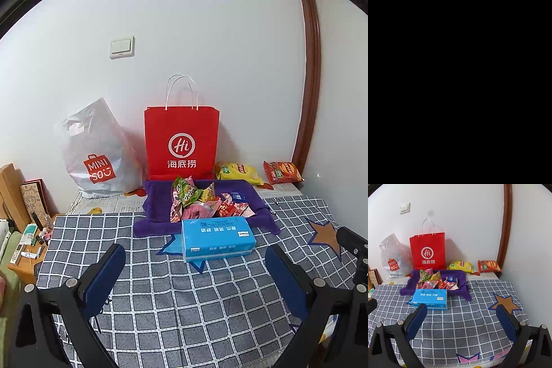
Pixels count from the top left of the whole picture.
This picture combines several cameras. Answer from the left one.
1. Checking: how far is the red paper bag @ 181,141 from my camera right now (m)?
About 0.542 m
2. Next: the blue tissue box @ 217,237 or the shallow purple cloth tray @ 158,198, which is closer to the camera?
The blue tissue box
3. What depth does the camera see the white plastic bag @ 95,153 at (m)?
About 0.468 m
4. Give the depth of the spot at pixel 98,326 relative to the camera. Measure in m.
About 0.206 m
